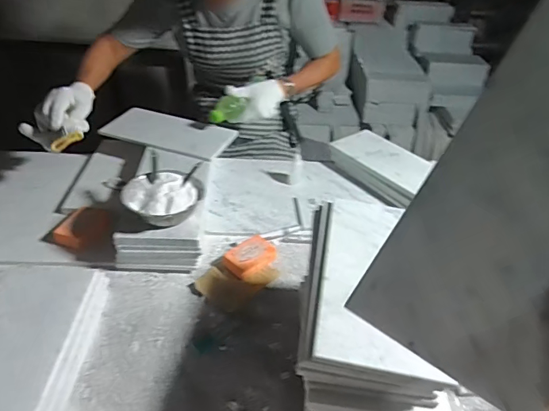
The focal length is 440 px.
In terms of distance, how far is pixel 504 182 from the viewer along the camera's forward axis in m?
0.31

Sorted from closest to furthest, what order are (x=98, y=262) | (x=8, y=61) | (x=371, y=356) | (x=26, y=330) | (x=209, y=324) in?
(x=371, y=356), (x=26, y=330), (x=209, y=324), (x=98, y=262), (x=8, y=61)

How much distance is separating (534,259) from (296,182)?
32.09 inches

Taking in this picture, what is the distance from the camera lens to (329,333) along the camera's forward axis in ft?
1.64

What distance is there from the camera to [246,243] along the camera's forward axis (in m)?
0.90

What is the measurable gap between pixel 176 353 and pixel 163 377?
0.04 m

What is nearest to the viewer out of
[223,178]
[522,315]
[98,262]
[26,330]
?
[522,315]

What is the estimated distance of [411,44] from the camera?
270.0cm

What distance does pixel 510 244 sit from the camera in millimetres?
309

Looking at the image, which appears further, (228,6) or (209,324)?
(228,6)

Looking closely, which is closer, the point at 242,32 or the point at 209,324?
the point at 209,324

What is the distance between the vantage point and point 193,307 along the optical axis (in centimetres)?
78.7

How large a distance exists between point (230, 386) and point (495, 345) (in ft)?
1.58

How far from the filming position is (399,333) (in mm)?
321

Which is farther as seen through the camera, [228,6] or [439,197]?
[228,6]

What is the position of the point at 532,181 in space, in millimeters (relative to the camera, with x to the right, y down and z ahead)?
(178, -16, 307)

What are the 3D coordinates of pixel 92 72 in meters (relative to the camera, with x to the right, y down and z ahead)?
(-0.460, -0.337, 1.120)

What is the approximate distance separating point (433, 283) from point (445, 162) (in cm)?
8.8

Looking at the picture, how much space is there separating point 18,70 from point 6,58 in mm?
62

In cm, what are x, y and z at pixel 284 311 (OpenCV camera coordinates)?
(1.8, 19.2, 80.0)

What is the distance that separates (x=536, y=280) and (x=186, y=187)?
0.67 meters

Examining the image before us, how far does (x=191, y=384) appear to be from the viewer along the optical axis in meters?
0.68

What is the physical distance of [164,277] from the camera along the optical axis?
84.6cm
